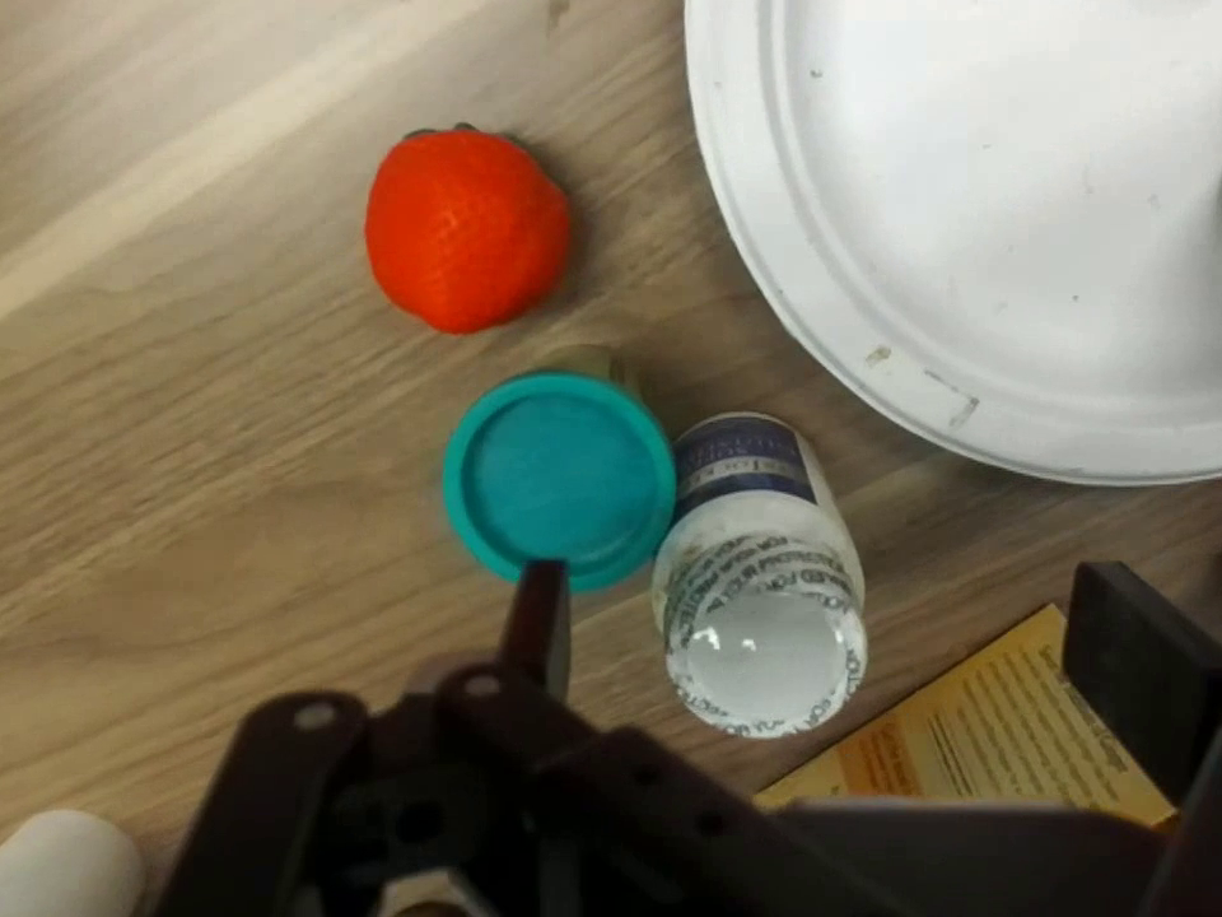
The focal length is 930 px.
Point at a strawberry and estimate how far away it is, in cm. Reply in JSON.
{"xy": [467, 229], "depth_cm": 19.5}
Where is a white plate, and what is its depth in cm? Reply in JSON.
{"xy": [1012, 229], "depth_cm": 23.0}
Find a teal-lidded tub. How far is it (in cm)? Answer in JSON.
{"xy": [559, 478], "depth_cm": 20.6}
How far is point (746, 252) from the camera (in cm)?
21.7
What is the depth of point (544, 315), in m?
0.24
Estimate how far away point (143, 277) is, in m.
0.24
